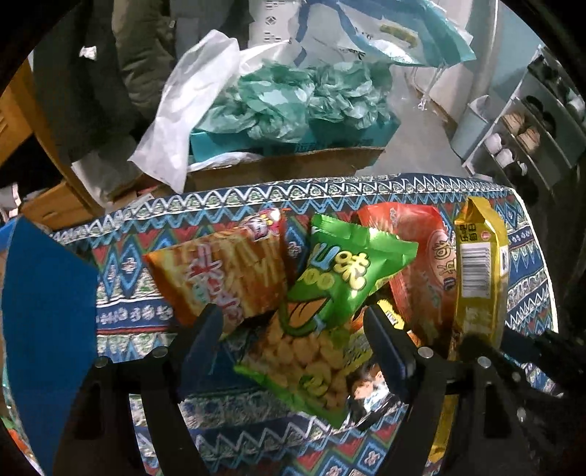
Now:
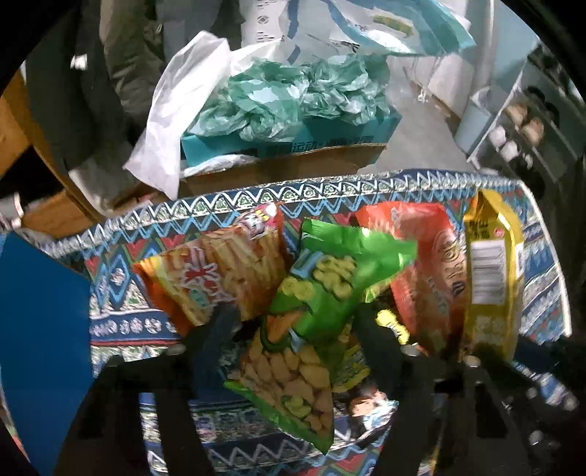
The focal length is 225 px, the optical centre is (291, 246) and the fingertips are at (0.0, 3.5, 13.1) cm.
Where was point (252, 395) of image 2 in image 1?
[264, 378]
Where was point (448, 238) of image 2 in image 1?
[441, 238]
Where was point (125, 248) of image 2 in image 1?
[137, 237]
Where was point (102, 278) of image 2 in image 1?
[110, 267]
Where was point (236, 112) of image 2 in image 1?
[245, 112]
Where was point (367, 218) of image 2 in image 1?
[369, 216]
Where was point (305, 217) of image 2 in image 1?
[313, 213]
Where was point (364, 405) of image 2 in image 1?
[365, 388]
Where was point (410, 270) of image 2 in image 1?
[407, 265]
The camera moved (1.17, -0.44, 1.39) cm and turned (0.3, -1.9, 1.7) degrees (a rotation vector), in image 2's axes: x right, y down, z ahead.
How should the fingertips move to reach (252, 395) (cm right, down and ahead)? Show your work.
In image 1: (264, 378)
Lens distortion: too large to triangulate
Depth by eye ≈ 11.1 cm
Right of the camera ≈ -2.3 cm
Down from the camera ≈ 8.8 cm
Offset = (right, down, depth) − fingertips = (-2.3, 8.8, 11.1) − (0.0, 3.5, 13.1) = (-2.3, 5.3, -2.0) cm
Between the fingers? no
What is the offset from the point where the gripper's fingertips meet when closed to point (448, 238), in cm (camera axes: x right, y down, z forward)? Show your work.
In image 1: (441, 238)
Lens distortion: too large to triangulate
Depth by eye ≈ 15.2 cm
Right of the camera ≈ 12.9 cm
Down from the camera ≈ -0.6 cm
Offset = (right, down, depth) − fingertips = (12.9, -0.6, 15.2) − (0.0, 3.5, 13.1) = (12.9, -4.1, 2.1) cm
Between the fingers? no
